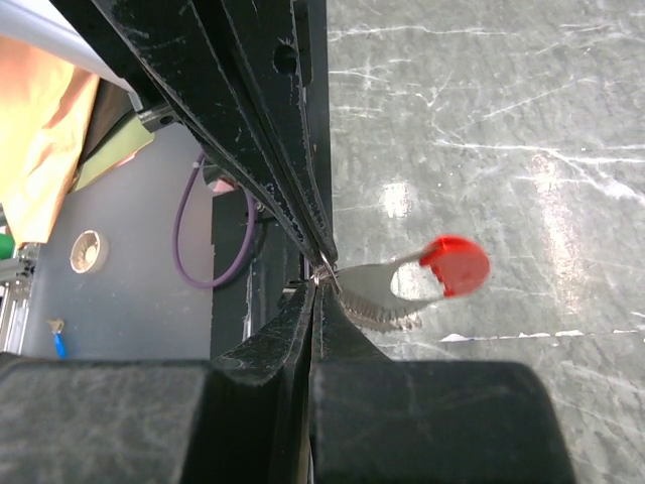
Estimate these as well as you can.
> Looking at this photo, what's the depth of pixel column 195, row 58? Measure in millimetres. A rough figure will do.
110 millimetres
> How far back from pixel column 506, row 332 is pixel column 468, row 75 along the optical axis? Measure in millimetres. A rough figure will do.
77 millimetres
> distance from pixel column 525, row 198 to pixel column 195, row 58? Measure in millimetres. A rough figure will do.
326 millimetres
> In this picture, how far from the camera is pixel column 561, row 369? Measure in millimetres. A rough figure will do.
310 millimetres
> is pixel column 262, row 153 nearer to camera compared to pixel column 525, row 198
yes
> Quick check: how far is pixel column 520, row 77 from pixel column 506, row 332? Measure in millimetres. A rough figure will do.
247 millimetres
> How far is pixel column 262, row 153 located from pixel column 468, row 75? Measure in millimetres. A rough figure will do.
356 millimetres
